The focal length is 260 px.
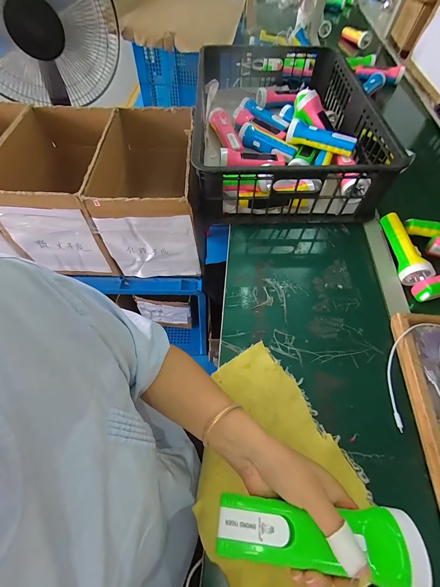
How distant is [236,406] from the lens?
297 mm

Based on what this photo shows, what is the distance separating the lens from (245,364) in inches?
16.25

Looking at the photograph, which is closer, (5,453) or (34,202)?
(5,453)

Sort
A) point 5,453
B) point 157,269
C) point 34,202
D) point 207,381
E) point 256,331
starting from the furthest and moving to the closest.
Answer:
point 157,269 → point 34,202 → point 256,331 → point 207,381 → point 5,453

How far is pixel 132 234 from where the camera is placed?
1.886ft

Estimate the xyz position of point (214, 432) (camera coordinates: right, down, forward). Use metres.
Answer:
(-0.006, 0.151, 0.281)

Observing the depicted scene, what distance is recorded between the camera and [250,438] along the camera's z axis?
262 mm

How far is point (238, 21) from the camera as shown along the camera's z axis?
105.9cm

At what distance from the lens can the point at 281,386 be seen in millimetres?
397

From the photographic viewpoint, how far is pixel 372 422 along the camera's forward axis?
0.372m

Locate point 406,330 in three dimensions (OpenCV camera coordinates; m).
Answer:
(0.305, 0.060, 0.421)

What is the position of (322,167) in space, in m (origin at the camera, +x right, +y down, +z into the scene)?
(0.183, -0.225, 0.462)

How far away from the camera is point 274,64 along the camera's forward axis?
0.857 m

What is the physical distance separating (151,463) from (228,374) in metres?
0.169

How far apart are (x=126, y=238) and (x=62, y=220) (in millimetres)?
128

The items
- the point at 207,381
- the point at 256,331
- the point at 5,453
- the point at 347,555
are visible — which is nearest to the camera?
the point at 5,453

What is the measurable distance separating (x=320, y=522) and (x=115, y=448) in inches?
6.96

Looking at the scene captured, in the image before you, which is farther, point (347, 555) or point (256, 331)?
point (256, 331)

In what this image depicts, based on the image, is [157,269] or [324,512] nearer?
[324,512]

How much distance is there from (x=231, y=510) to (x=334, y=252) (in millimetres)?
475

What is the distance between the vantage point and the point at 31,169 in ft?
2.601

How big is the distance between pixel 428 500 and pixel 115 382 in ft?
1.353

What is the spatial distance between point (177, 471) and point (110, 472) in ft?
0.568
